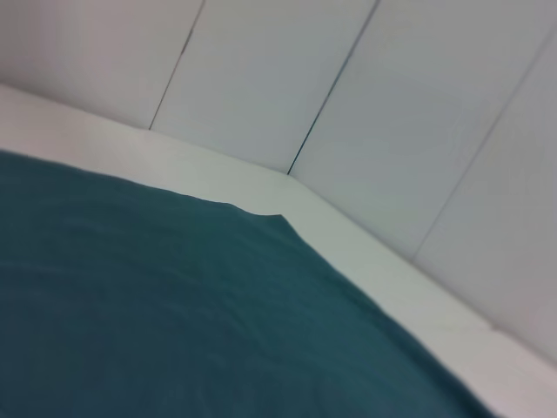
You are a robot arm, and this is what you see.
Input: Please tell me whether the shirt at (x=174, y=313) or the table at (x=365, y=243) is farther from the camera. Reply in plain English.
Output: I'd go with the table.
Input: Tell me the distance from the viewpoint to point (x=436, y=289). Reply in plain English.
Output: About 0.911 metres.
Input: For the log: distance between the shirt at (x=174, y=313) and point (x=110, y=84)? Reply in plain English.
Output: About 0.598 metres, straight-line.
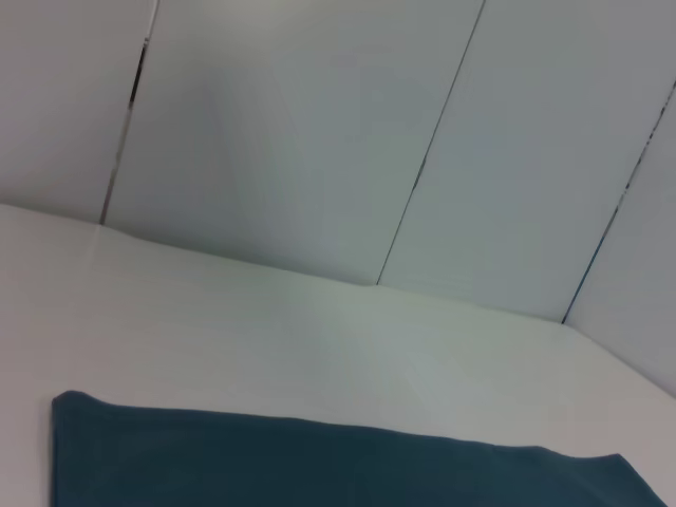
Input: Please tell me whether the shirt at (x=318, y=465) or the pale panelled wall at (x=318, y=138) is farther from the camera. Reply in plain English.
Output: I'd go with the pale panelled wall.
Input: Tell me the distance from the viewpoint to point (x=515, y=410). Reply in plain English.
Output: About 0.690 metres.
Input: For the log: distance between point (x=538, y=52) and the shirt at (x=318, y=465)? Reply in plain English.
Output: About 0.686 metres, straight-line.
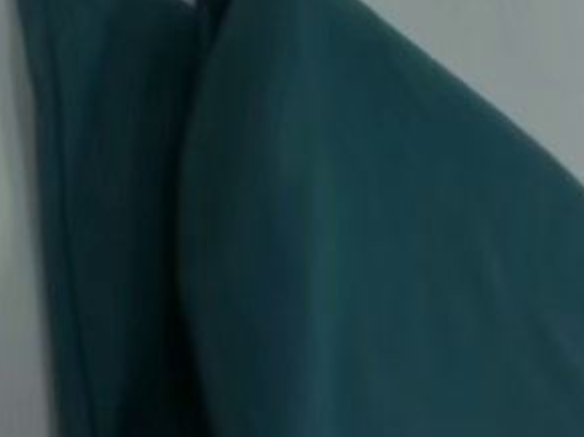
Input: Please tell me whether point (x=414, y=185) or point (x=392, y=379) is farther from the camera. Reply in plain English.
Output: I'd go with point (x=414, y=185).
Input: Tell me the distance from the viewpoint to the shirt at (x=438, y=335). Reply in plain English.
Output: About 0.295 metres.
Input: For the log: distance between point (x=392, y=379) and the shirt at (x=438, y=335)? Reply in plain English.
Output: About 0.031 metres, straight-line.
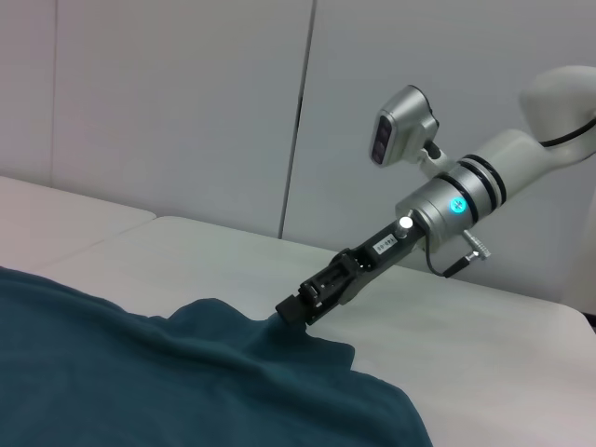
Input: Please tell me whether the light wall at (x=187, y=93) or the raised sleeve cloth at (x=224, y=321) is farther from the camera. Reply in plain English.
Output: I'd go with the light wall.
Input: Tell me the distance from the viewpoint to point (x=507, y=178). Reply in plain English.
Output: About 0.513 metres.
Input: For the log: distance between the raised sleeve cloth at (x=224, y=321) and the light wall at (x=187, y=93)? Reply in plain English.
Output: About 0.411 metres, straight-line.
